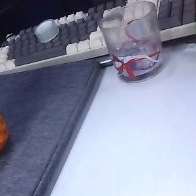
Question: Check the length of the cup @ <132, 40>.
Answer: Around 114 mm, longest side.

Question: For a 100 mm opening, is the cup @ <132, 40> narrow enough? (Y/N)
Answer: Y

